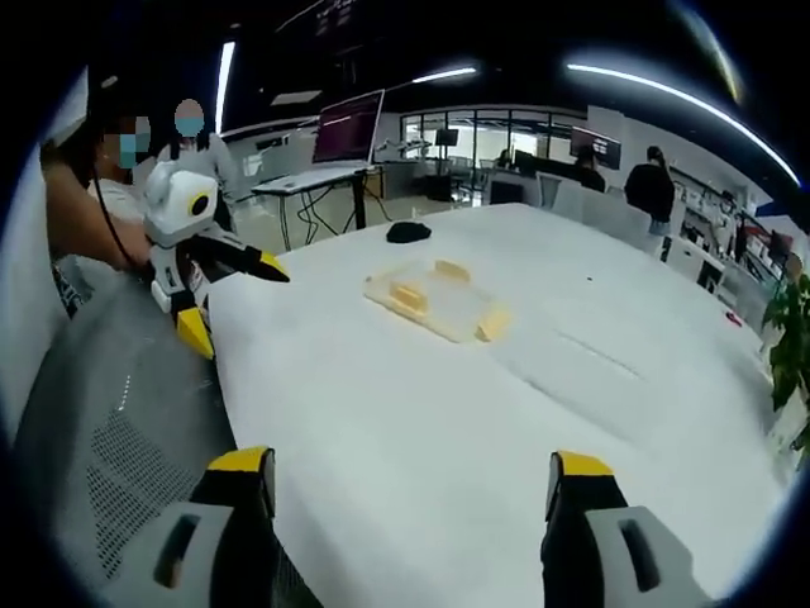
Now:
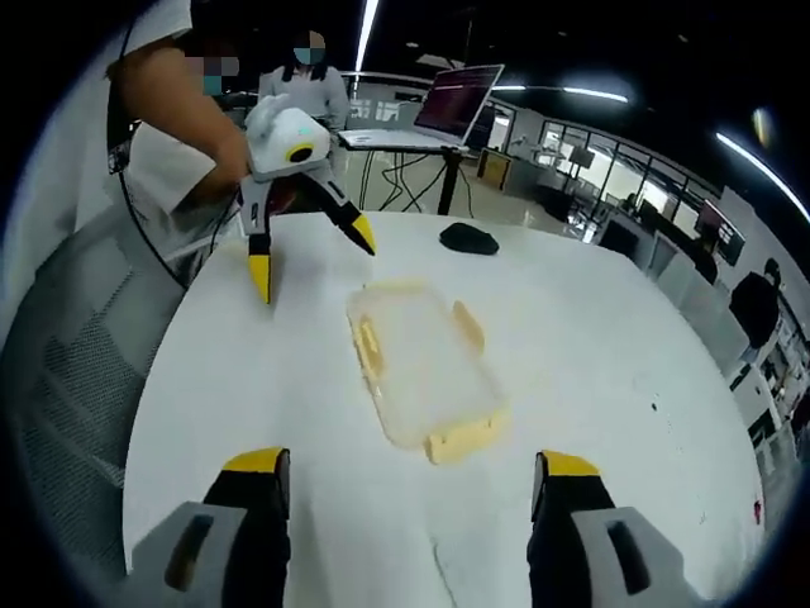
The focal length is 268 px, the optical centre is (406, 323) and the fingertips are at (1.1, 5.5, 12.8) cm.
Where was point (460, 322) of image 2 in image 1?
[445, 272]
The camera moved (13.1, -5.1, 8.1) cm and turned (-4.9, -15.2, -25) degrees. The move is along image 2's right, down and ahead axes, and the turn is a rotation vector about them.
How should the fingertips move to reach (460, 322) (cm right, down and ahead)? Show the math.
Match in image 1: (445, 272)
Lens distortion: small
Corrected for the turn = (445, 272) rotated by (4.9, 15.2, 25) degrees = (548, 283)
Parallax in x = 548 − 460 = 88 px
Pixels from centre = 548 − 406 = 142 px
Depth = (focal length × move right − pixels from centre × move ahead) / parallax = (268 × 13.1 − 142 × 8.1) / 88 = (3510.8 − 1150.2) / 88 = 2360.6 / 88 = 26.8 cm
Right of the camera = (x − centre x) × depth / focal length = (460 − 406) × 26.8 / 268 = 5.4 cm
Down from the camera = (y − centre y) × depth / focal length = (322 − 323) × 26.8 / 268 = -0.1 cm
From the fingertips = (right, down, depth) − fingertips = (5.4, -0.1, 26.8) − (1.1, 5.5, 12.8) = (4.3, -5.6, 14.0) cm
Between the fingers? no
